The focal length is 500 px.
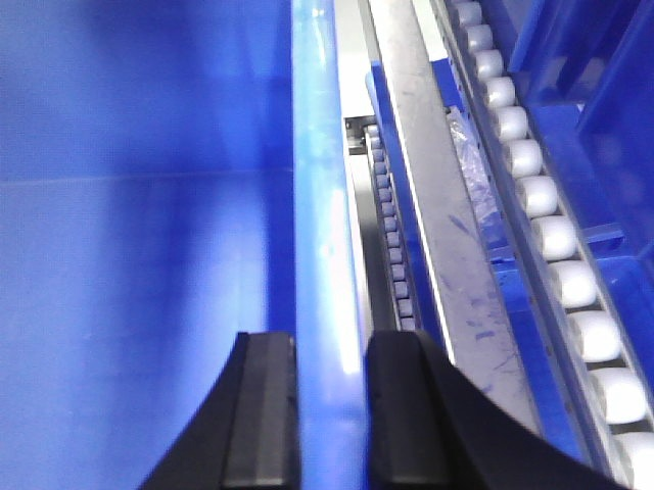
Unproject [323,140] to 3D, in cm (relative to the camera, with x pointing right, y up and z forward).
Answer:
(-0.1, 2.7, 15.1)

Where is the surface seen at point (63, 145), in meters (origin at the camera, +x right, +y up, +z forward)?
(-0.155, 0.050, 0.302)

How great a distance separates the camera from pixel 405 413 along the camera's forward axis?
8.8 centimetres

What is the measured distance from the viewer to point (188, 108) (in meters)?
0.28

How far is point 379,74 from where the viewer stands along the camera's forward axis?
427 millimetres

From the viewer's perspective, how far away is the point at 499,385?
0.28m

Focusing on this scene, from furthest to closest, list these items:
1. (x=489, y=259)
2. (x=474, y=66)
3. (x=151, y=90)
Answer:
(x=474, y=66), (x=489, y=259), (x=151, y=90)

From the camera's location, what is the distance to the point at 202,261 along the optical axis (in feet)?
1.01

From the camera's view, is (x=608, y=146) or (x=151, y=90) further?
(x=608, y=146)

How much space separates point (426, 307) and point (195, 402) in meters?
0.15

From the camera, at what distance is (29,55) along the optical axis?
9.48 inches

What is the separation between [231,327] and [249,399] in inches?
8.10

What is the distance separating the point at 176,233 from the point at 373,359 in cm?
23.9

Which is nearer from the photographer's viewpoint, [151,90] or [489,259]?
[151,90]

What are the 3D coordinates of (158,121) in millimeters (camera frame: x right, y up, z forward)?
(-95, 62, 289)

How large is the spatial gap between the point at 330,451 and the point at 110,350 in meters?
0.23

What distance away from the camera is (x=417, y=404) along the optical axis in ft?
0.30

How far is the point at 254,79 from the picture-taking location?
0.27 metres

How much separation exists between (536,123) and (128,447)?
0.38m

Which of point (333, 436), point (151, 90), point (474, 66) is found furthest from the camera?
point (474, 66)

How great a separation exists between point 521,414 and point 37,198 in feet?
1.03

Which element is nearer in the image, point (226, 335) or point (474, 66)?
point (226, 335)

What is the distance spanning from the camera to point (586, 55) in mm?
389
